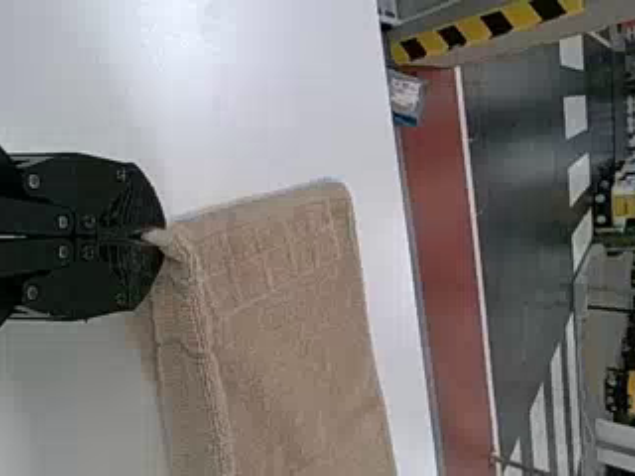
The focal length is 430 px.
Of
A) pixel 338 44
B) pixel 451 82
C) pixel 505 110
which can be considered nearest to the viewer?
pixel 338 44

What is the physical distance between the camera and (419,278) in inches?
91.47

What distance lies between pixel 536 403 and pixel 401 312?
4678 millimetres

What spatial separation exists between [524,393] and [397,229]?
4.228 meters

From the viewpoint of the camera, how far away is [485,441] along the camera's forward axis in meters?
3.161

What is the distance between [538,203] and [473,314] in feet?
7.193

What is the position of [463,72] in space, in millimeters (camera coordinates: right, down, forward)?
(973, -1109, 2879)

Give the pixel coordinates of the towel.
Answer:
(294, 328)

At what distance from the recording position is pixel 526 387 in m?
4.060

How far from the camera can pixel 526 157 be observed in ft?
13.677

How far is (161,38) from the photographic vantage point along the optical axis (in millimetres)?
290

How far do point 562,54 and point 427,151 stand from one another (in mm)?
4664

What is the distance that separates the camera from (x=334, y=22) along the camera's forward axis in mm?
420

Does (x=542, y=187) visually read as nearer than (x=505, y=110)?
No

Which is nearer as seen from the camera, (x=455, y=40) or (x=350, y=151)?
(x=350, y=151)

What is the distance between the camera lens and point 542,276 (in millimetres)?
4663

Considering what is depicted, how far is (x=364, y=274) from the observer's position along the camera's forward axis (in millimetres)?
442

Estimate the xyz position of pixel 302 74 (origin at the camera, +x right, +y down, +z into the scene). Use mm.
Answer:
(-14, -148, 386)
